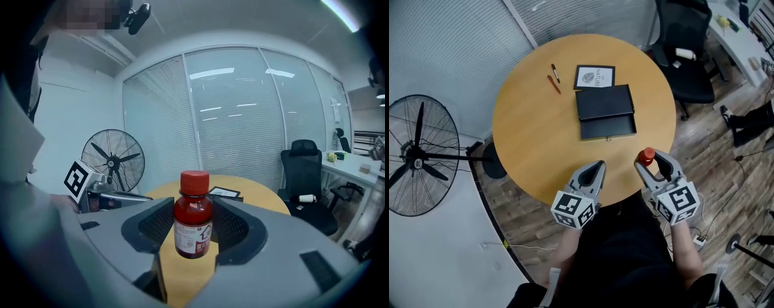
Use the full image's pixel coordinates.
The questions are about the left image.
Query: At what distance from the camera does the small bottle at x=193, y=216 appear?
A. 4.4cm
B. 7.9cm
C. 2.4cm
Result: B
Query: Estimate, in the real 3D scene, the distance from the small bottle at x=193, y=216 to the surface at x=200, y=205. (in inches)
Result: 0.5in
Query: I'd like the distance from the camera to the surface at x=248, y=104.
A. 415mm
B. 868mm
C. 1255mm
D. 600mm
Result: B
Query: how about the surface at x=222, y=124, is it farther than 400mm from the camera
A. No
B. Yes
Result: B
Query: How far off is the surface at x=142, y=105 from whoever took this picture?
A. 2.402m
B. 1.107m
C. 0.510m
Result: B
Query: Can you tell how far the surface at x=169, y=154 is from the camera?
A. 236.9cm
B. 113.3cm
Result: B
